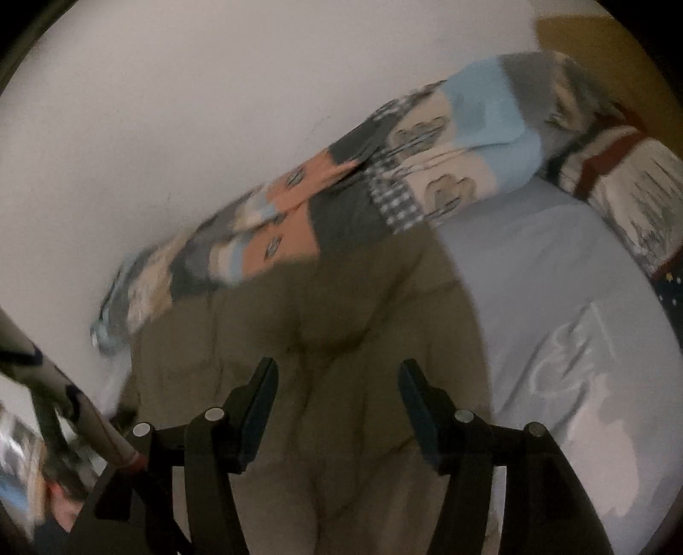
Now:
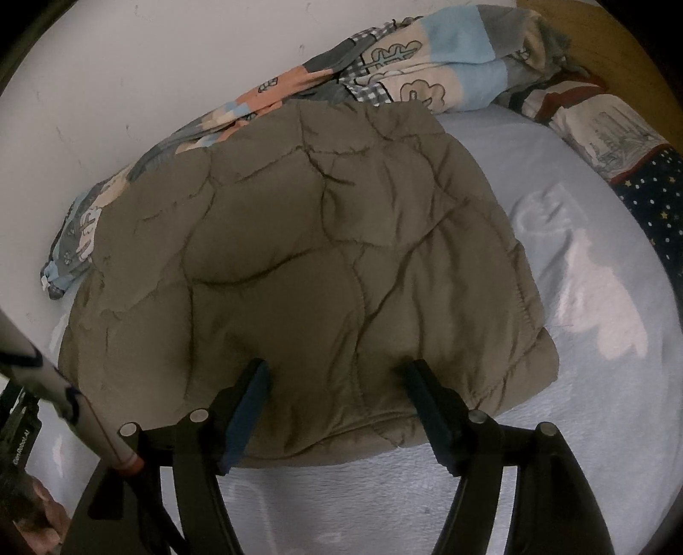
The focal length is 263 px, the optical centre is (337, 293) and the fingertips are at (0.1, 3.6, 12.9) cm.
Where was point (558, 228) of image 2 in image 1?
[575, 382]
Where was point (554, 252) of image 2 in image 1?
[560, 416]
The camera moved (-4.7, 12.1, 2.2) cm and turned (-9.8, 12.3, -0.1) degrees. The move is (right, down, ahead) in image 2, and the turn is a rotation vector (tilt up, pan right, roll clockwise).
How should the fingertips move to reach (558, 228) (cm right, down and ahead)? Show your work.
Same point in image 1: (575, 382)
Lens distortion: too large to triangulate
Estimated depth ≈ 19.7 cm
Right of the camera ≈ 23.3 cm
Down from the camera ≈ -6.9 cm
Offset = (right, down, depth) - fingertips = (23.3, -6.9, 19.7) - (0.1, 3.6, 12.9) = (23.2, -10.5, 6.8) cm
Between the fingers? no
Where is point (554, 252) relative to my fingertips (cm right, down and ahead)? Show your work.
Same point in image 1: (560, 416)
Lens distortion: too large to triangulate
Estimated depth ≈ 18.6 cm
Right of the camera ≈ 20.9 cm
Down from the camera ≈ -4.0 cm
Offset = (right, down, depth) - fingertips = (20.9, -4.0, 18.6) - (0.1, 3.6, 12.9) = (20.8, -7.6, 5.7) cm
Between the fingers? no
